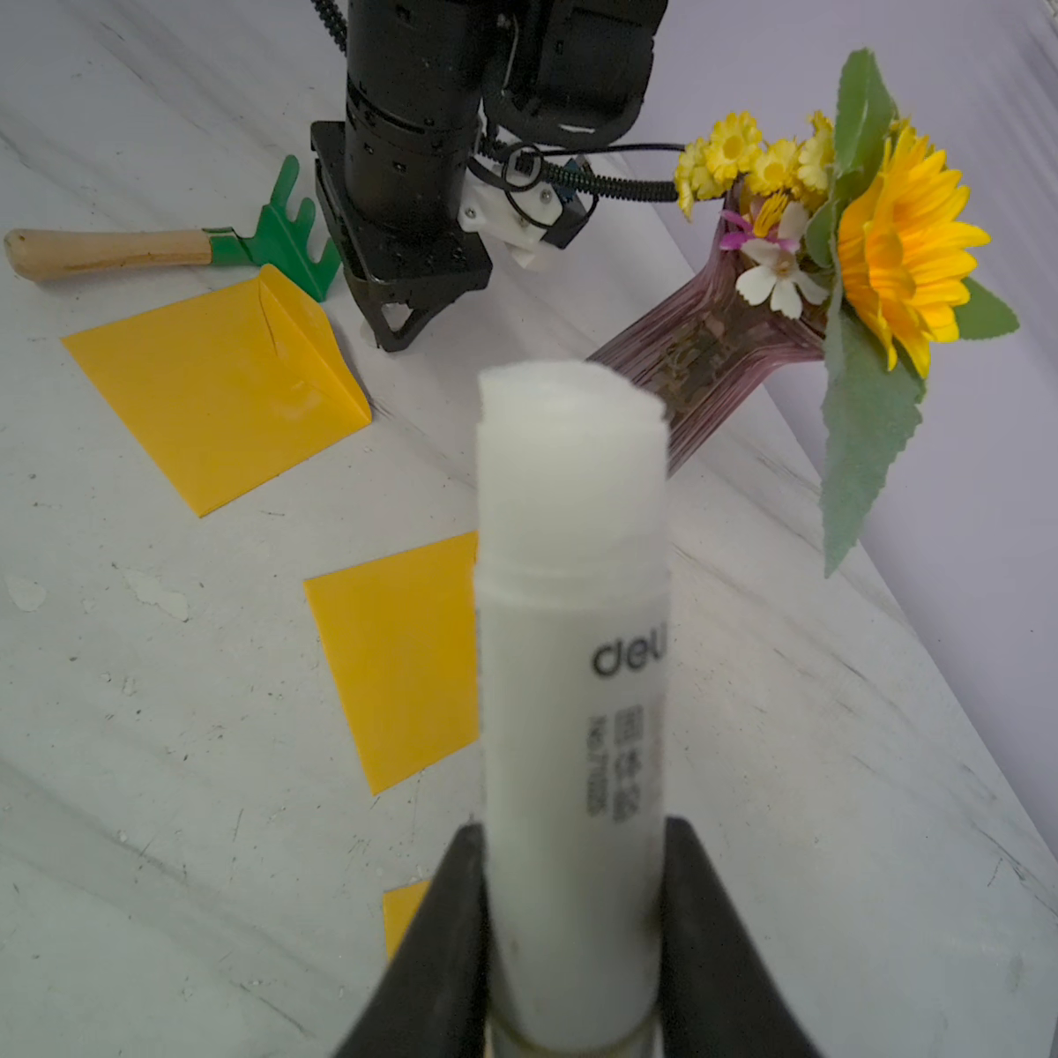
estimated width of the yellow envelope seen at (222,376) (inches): 5
